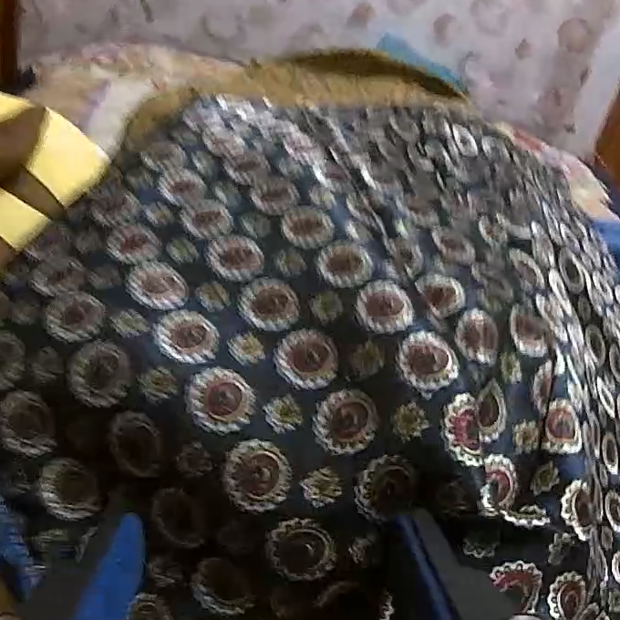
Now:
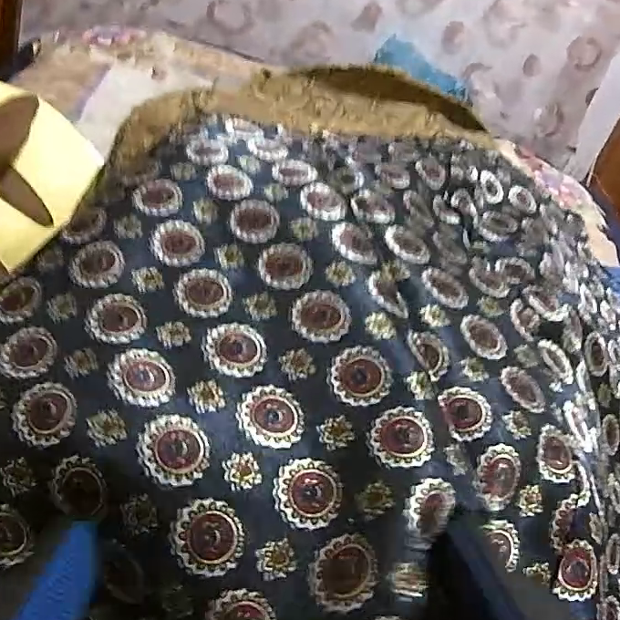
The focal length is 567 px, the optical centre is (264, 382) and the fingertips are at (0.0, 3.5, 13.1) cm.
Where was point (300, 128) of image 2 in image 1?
[285, 100]
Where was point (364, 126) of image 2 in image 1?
[344, 97]
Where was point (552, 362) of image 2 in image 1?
[523, 268]
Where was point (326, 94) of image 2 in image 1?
[310, 75]
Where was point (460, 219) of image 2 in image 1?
[434, 164]
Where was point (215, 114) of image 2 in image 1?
[208, 93]
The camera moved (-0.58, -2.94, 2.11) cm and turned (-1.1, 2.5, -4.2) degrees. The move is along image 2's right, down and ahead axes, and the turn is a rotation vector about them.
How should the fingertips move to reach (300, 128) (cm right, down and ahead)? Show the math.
In image 1: (285, 100)
Lens distortion: too large to triangulate
Estimated depth ≈ 22.6 cm
Right of the camera ≈ 1.5 cm
Down from the camera ≈ -10.9 cm
Offset = (right, down, depth) - fingertips = (1.5, -10.9, 22.6) - (0.0, 3.5, 13.1) = (1.5, -14.4, 9.5) cm
Between the fingers? no
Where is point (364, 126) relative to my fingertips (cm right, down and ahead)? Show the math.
In image 1: (344, 97)
Lens distortion: too large to triangulate
Estimated depth ≈ 25.7 cm
Right of the camera ≈ 4.9 cm
Down from the camera ≈ -12.7 cm
Offset = (right, down, depth) - fingertips = (4.9, -12.7, 25.7) - (0.0, 3.5, 13.1) = (4.9, -16.2, 12.6) cm
Between the fingers? no
